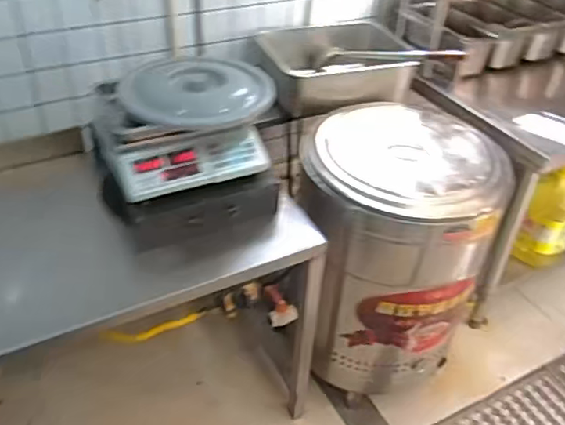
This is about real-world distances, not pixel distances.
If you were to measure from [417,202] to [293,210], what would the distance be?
0.30 metres

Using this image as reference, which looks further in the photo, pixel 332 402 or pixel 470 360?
pixel 470 360

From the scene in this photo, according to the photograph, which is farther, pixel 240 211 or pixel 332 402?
pixel 332 402

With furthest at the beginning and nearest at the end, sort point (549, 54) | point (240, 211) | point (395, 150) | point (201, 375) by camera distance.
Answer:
point (549, 54) > point (201, 375) > point (395, 150) > point (240, 211)

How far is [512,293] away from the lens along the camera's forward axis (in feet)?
7.23

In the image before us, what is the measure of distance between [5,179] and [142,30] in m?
0.59

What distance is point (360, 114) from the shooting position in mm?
1543

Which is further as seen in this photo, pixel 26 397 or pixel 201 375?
pixel 201 375

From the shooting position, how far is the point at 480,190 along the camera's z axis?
1.35 meters

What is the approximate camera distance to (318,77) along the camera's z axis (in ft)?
5.25

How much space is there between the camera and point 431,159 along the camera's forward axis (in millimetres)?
1406

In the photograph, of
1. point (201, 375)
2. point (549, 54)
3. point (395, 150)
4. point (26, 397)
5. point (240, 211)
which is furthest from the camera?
point (549, 54)

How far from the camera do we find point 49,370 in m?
1.67

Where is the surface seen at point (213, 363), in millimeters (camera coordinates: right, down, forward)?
(-223, 486, 1824)

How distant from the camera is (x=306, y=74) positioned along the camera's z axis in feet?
5.29

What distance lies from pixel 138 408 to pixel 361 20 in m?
1.41

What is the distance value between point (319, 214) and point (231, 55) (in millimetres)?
573

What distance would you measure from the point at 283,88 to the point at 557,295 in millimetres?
1324

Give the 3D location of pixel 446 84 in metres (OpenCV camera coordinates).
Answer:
(0.507, -0.396, 1.750)

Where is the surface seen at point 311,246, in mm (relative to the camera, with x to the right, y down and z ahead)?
(65, 75, 1247)

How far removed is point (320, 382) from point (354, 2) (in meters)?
1.20

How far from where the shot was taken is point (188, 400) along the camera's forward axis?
1.75 meters

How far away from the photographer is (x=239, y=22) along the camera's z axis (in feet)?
5.51
